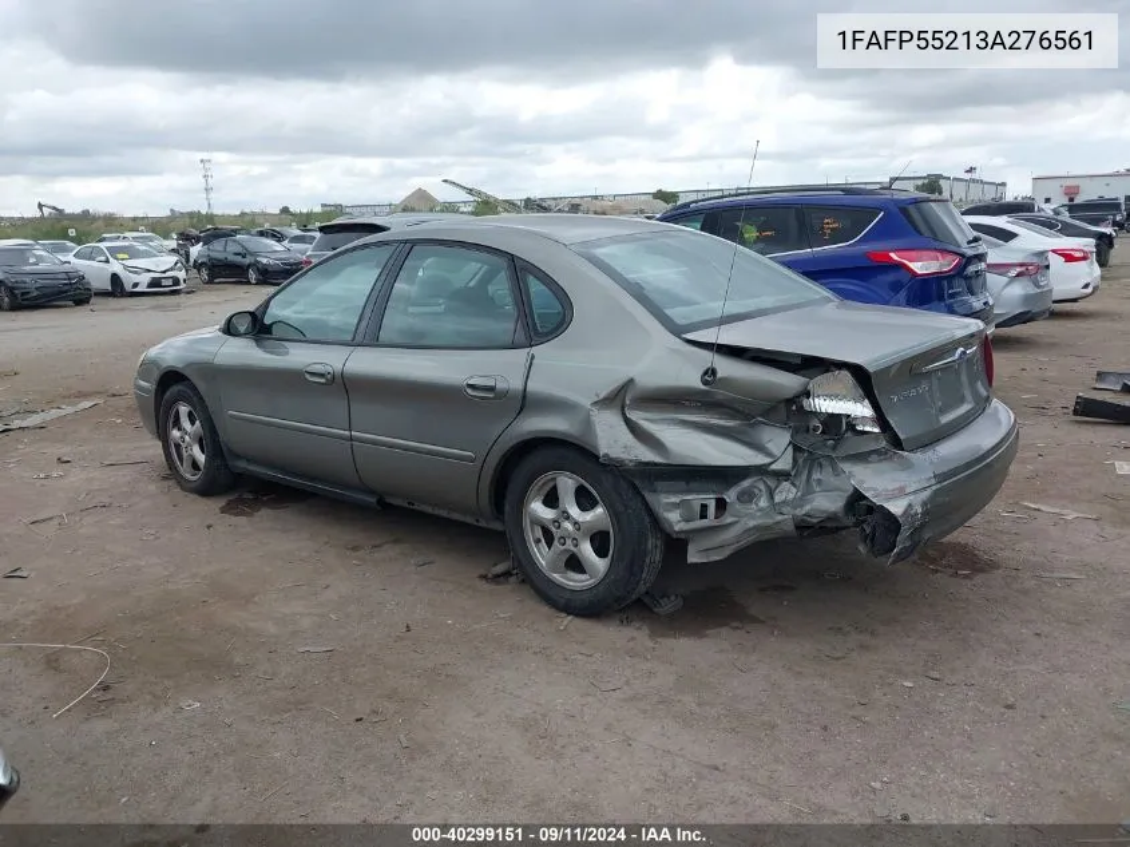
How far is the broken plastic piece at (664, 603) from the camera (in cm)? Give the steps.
Edges: (640, 599), (683, 604)
True size ≈ 18.5 cm
Apparent size = √((683 - 640)² + (604 - 599)²) = 43 px
Focal length ≈ 1010 px
Distance from the camera = focal length · true size / apparent size = 1010 · 18.5 / 43 = 434.5 cm
